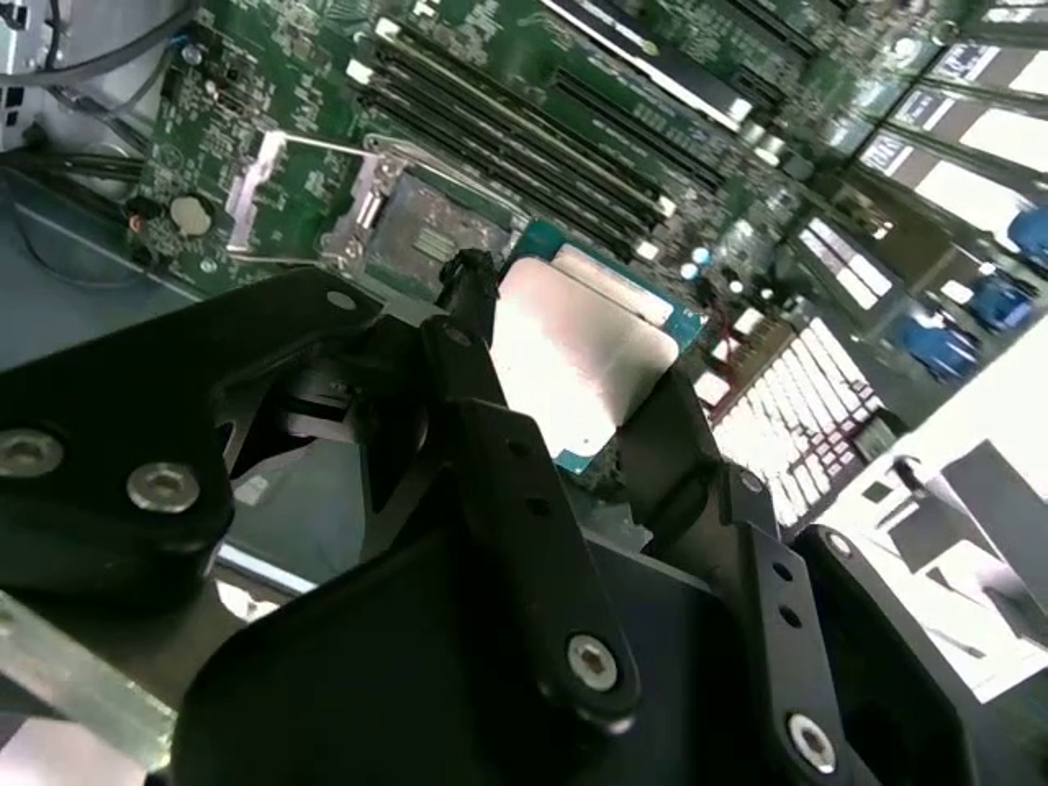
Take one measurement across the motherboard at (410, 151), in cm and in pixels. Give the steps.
True size ≈ 33.3 cm
Edges: (151, 151), (855, 151)
Size in pixels = 855 − 151 = 704 px
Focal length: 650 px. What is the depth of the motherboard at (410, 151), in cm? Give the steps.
Distance from the camera = focal length × true size / size in pixels = 650 × 33.3 / 704 = 30.7 cm
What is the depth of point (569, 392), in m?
0.156
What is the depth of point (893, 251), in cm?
22.7
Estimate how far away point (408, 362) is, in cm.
11.2
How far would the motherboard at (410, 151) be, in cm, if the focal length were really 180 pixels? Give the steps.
Distance from the camera = focal length × true size / size in pixels = 180 × 33.3 / 704 = 8.5 cm
